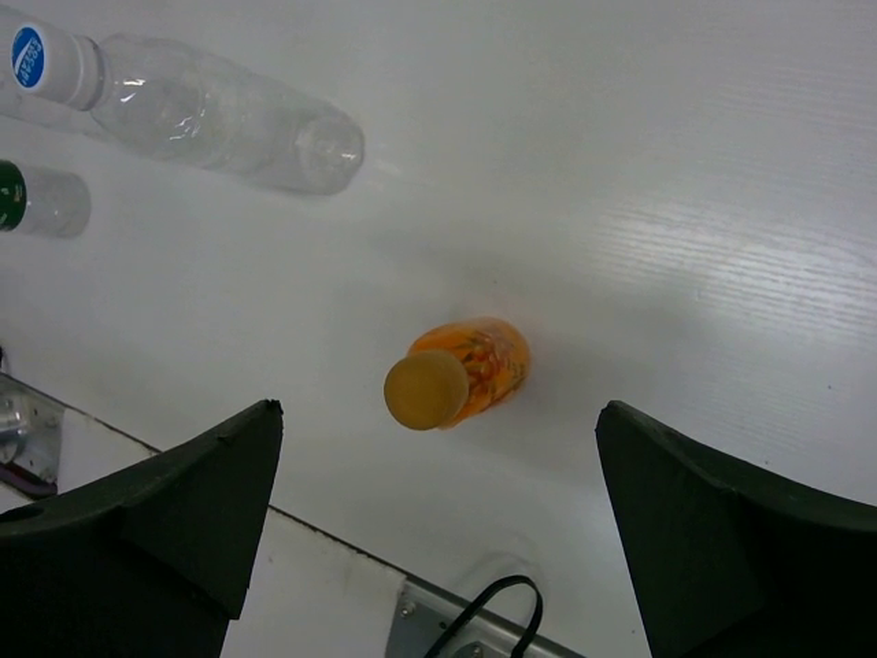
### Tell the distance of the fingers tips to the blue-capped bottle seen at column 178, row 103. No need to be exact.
The separation between the fingertips and the blue-capped bottle seen at column 178, row 103 measures 229 millimetres.

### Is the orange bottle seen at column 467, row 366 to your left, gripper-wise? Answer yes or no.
no

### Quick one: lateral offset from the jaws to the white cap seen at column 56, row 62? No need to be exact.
Compared with the fingertips, the white cap seen at column 56, row 62 sits off to the side by 163 millimetres left.

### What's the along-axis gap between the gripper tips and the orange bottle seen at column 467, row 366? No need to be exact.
Only counting the approach direction, the orange bottle seen at column 467, row 366 is forward of the fingertip plane by 99 millimetres.

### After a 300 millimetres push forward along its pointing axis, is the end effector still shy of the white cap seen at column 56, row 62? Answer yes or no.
no

